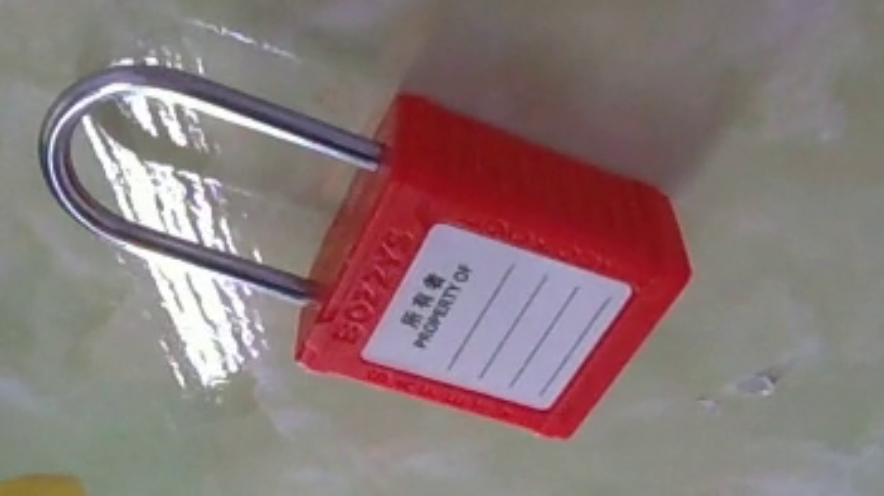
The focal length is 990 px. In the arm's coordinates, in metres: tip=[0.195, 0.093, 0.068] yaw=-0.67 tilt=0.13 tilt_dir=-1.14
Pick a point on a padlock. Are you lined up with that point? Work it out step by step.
Padlock: at (492, 273)
Spot straight below the gripper: (501, 215)
Error right in the image ≈ -0.002 m
Error up in the image ≈ -0.009 m
Image right, in the arm's axes = (cos(yaw), sin(yaw)) = (cos(-0.67), sin(-0.67)) = (0.784, -0.621)
Image up, in the arm's axes = (-sin(yaw), cos(yaw)) = (0.621, 0.784)
Move = error right × image right + error up × image up = -0.002 × (0.784, -0.621) + (-0.009) × (0.621, 0.784) = (-0.007, -0.006) m
New position = tip + move = (0.195, 0.093) + (-0.007, -0.006) = (0.188, 0.087) m
Length of the move = √((-0.007)² + (-0.006)²) = 0.009 m
Lined up (within 0.02 m)? 0.009 < 0.02, so yes
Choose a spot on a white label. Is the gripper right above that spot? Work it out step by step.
White label: at (499, 321)
Spot straight below the gripper: (501, 215)
Error right in the image ≈ -0.001 m
Error up in the image ≈ -0.018 m
Image right, in the arm's axes = (cos(yaw), sin(yaw)) = (cos(-0.67), sin(-0.67)) = (0.784, -0.621)
Image up, in the arm's axes = (-sin(yaw), cos(yaw)) = (0.621, 0.784)
Move = error right × image right + error up × image up = -0.001 × (0.784, -0.621) + (-0.018) × (0.621, 0.784) = (-0.012, -0.013) m
New position = tip + move = (0.195, 0.093) + (-0.012, -0.013) = (0.183, 0.080) m
Length of the move = √((-0.012)² + (-0.013)²) = 0.018 m
Lined up (within 0.02 m)? 0.018 < 0.02, so yes
